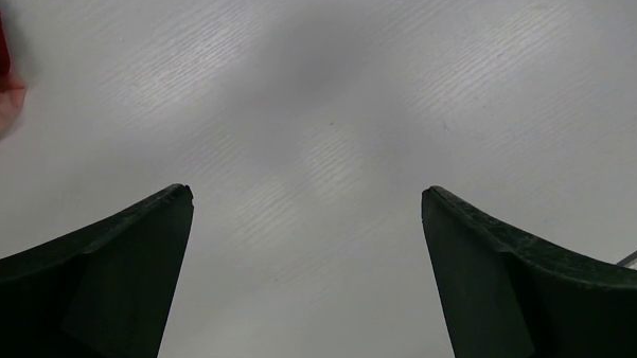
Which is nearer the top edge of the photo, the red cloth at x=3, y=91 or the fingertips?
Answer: the red cloth at x=3, y=91
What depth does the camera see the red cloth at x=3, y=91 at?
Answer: approx. 24.3 centimeters
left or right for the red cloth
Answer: left
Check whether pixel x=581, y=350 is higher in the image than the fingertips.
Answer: no
